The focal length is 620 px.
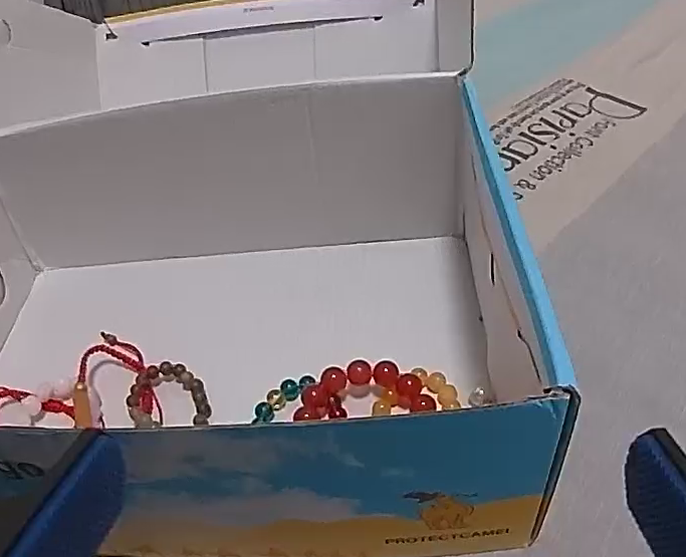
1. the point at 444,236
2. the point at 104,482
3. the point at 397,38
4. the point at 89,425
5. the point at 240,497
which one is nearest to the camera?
the point at 104,482

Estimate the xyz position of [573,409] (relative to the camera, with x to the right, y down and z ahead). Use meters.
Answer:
(0.071, 0.041, 0.179)

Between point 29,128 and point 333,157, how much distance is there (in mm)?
204

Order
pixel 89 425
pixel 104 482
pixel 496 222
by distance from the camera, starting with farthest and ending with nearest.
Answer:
pixel 89 425 > pixel 496 222 > pixel 104 482

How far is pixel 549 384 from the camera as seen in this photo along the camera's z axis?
0.184 m

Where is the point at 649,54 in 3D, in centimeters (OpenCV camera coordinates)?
(34.9, -25.7, 61.5)

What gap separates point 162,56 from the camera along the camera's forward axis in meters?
0.564

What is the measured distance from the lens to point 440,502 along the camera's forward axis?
0.217 m

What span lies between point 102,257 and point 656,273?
0.383 meters

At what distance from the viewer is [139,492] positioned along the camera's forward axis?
216 mm

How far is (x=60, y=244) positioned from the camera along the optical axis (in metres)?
0.424

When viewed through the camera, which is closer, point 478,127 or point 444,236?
point 478,127

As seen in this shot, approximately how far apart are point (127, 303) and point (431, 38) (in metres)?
0.362

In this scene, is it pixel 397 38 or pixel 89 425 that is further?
pixel 397 38

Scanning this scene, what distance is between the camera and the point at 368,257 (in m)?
0.406

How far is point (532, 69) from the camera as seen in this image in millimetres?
602

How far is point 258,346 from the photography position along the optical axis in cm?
36.0

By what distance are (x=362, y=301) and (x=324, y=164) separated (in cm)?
8.8

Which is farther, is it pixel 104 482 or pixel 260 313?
pixel 260 313

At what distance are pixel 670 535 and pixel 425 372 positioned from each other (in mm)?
234

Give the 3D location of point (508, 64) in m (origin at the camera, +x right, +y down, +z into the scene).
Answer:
(0.173, -0.226, 0.611)

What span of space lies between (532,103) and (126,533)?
0.489 meters

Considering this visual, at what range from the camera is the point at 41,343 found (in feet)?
1.261
